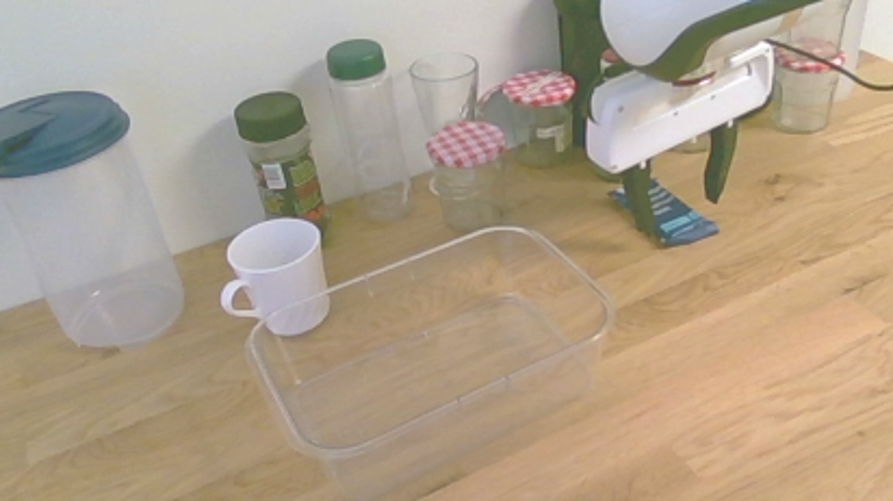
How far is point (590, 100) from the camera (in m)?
0.723
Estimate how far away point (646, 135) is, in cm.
75.8
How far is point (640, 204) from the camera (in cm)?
82.0
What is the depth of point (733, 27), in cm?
52.7
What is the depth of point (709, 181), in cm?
87.0
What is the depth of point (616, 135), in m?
0.737
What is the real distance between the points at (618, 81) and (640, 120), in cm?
4.2
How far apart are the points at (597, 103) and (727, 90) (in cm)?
14.0
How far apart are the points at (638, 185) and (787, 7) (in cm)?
31.9
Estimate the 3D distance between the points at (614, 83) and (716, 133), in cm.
15.2
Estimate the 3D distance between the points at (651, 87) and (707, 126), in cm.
9.1
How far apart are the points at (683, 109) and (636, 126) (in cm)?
5.4
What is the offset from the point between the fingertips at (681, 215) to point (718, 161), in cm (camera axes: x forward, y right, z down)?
-2.4, 3.2, -5.2
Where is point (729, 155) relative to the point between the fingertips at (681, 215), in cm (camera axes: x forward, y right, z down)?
-2.4, 4.3, -5.9
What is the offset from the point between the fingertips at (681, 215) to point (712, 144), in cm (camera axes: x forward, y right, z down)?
-2.6, 2.5, -6.9
